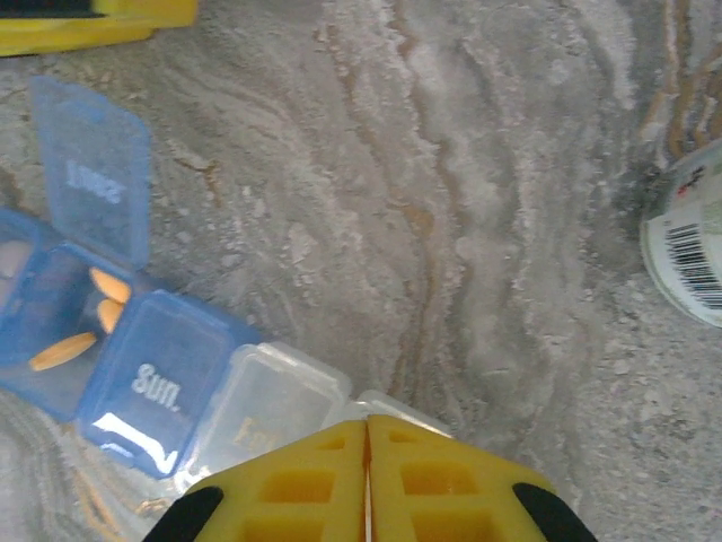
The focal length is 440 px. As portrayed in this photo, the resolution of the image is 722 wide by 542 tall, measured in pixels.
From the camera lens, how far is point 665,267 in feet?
0.344

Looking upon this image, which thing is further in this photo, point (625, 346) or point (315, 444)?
point (625, 346)

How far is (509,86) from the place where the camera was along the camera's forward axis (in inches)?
4.85

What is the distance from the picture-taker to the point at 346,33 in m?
0.129

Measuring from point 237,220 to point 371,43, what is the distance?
6.5cm

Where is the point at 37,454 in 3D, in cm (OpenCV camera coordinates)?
(-9.6, 5.4, 12.9)

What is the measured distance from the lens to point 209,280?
128 mm

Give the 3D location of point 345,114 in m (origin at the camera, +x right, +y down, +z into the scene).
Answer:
(-0.005, -0.045, 0.127)

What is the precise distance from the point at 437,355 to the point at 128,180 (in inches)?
3.95

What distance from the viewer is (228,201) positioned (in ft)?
0.423

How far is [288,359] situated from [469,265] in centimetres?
5.5

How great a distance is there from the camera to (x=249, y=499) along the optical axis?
6.1 centimetres

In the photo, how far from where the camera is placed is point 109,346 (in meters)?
0.104

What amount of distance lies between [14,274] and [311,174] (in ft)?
0.262

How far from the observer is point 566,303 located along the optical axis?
0.385ft

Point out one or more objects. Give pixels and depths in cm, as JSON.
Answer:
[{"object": "desk", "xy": [474, 226], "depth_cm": 12.1}, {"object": "pill box", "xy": [159, 390], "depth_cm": 10.4}, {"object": "white bottle", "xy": [688, 242], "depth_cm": 9.4}]

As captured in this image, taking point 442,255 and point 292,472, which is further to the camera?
point 442,255
